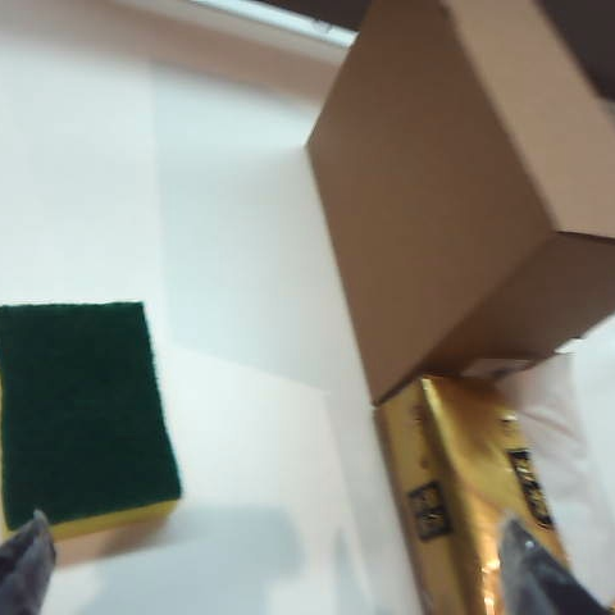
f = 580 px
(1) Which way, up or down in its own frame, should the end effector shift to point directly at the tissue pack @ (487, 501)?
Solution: Down.
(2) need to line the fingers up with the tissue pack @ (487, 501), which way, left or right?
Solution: Right.
